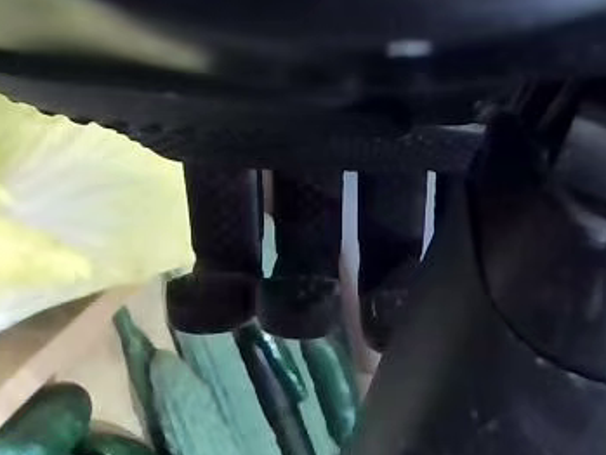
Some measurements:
pixel 292,158 z-depth	9.2 centimeters.
excess range of pixel 73,157 relative to pixel 335,151	19.3 centimeters.
depth reading for pixel 183,435	40.2 centimeters.
depth order pixel 138,138 vs pixel 4,422 - farther	Pixel 4,422.
